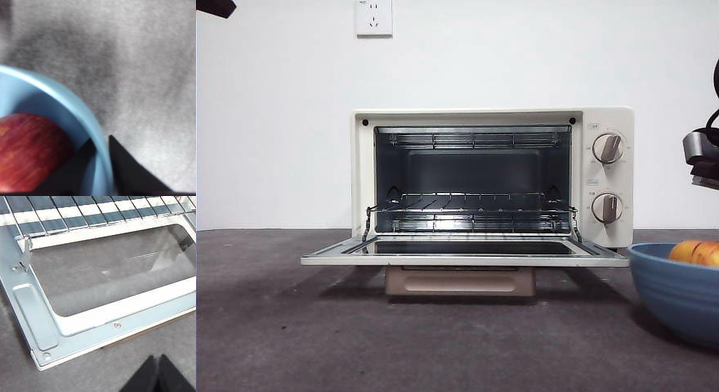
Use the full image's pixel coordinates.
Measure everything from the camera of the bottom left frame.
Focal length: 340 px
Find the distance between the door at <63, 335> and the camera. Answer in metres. approximately 0.328 metres
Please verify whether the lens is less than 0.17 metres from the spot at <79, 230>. no
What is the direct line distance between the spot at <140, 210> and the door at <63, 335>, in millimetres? approximately 224 millimetres
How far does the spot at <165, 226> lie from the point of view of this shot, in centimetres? approximately 52.0 centimetres
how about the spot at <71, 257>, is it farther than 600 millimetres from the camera no
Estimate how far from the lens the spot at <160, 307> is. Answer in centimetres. approximately 37.4 centimetres
